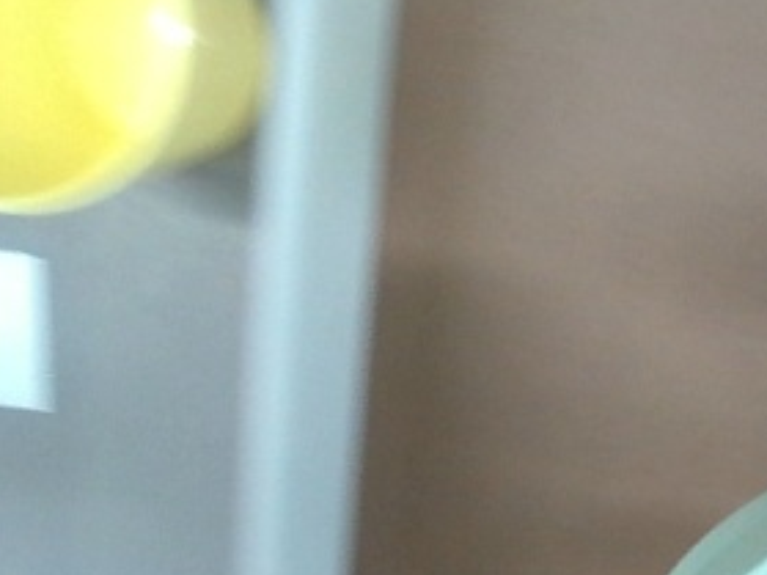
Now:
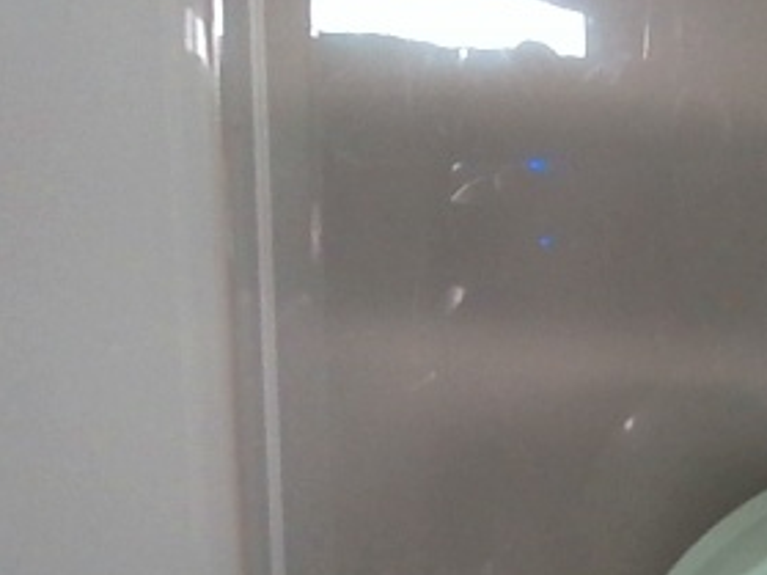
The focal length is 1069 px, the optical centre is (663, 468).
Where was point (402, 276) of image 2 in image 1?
out of view
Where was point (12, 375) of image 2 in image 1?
out of view
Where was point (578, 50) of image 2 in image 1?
out of view
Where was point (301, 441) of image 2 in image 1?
out of view
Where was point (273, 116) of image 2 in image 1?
out of view
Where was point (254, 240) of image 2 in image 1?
out of view
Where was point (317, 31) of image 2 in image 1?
out of view
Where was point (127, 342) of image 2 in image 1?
out of view
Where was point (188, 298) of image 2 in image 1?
out of view
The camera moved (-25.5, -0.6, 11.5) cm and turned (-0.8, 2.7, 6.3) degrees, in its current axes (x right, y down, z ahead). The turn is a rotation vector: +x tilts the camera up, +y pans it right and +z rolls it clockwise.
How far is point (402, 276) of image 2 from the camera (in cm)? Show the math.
Match in image 1: out of view, so can't triangulate
Depth: about 16.8 cm
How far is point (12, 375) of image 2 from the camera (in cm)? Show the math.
Match in image 1: out of view, so can't triangulate
Depth: about 16.4 cm
